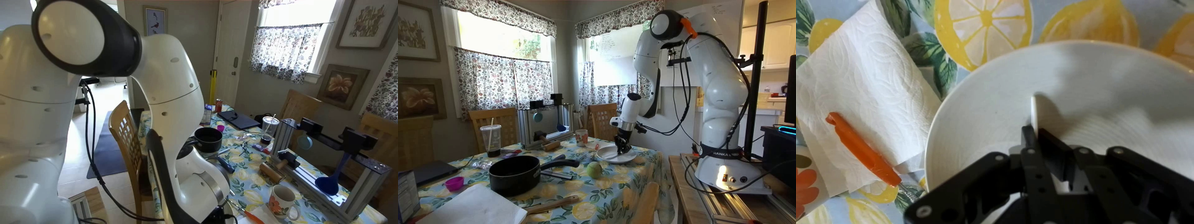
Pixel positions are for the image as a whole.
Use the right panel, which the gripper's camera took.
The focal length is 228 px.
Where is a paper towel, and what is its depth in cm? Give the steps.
Position in the image: (867, 80)
Endpoints: (833, 32), (893, 166)
Span in pixels = √((893 - 833)² + (166 - 32)²) = 147 px
True span ≈ 14.0 cm
Distance = focal length × true span / span in pixels = 228 × 14.0 / 147 = 21.7 cm
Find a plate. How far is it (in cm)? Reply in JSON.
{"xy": [976, 99], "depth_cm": 16.8}
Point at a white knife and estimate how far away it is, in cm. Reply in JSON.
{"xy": [1033, 113], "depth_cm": 16.5}
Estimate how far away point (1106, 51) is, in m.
0.126
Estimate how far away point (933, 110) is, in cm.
19.6
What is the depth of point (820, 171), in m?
0.274
